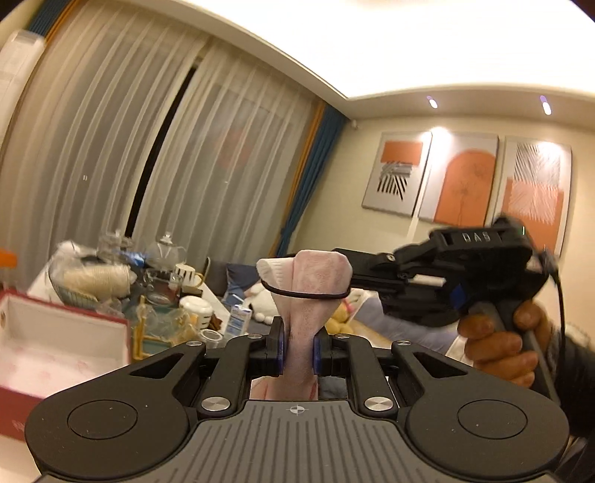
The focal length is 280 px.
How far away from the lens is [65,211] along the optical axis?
1426 mm

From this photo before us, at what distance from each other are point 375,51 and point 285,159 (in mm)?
1295

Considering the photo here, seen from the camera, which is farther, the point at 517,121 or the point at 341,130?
the point at 341,130

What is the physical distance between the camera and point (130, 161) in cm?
169.4

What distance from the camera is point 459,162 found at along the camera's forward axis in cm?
159.0

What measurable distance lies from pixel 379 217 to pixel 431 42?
1.354 metres

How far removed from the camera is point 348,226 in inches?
89.33

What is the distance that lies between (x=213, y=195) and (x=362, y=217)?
4.038 feet

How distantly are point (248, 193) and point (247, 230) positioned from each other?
33.7 cm

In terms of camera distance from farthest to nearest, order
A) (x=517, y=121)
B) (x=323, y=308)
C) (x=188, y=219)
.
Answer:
(x=188, y=219) > (x=517, y=121) > (x=323, y=308)

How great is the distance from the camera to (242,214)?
237.1 cm

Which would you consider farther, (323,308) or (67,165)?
(67,165)

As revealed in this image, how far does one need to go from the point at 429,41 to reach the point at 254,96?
1528 mm

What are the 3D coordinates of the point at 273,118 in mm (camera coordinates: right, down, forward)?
(-222, -1251, 2292)

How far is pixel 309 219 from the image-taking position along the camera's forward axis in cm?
264.9

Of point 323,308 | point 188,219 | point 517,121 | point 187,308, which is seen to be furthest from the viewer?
point 188,219

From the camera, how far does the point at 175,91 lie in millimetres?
1732

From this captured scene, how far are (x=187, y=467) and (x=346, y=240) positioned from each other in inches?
88.57

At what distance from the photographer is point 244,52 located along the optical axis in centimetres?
194.1

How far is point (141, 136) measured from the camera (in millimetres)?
1692

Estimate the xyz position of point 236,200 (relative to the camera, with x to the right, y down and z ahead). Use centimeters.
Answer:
(-53.0, -47.9, 231.4)

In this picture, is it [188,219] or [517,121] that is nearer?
[517,121]

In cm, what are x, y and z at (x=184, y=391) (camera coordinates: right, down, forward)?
(-3.3, 4.0, 6.9)
